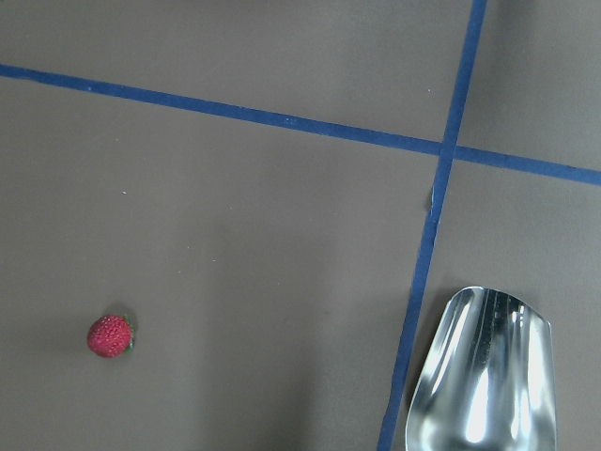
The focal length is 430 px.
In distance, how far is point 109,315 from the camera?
339 mm

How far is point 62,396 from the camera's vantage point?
356 mm

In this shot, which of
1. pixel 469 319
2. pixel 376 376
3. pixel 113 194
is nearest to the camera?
pixel 469 319

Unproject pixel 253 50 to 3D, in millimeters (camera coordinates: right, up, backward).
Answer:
(-38, 135, -338)

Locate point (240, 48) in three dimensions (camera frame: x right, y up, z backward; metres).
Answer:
(-0.047, 0.137, -0.339)

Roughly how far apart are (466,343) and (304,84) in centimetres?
22.5

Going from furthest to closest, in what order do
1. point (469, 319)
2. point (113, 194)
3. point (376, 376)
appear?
point (113, 194)
point (376, 376)
point (469, 319)

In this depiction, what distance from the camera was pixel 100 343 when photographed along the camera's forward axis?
1.059 feet

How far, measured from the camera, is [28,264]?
359 millimetres

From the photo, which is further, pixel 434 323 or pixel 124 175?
pixel 124 175

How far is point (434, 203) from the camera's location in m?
0.32

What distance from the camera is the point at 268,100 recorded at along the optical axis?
13.26 inches

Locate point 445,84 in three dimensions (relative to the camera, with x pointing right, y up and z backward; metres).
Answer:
(0.107, 0.104, -0.322)

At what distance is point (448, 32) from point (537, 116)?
90 mm

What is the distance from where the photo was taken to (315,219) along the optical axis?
0.33 metres

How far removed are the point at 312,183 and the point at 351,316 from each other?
10.6 cm

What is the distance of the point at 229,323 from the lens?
34.1cm

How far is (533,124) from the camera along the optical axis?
1.037 ft

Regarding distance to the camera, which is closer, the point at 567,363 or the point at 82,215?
the point at 567,363

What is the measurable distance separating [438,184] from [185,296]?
21.3 centimetres

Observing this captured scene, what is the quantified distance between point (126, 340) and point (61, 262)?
0.286 feet

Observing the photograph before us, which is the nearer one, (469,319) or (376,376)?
(469,319)

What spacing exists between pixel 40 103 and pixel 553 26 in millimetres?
403
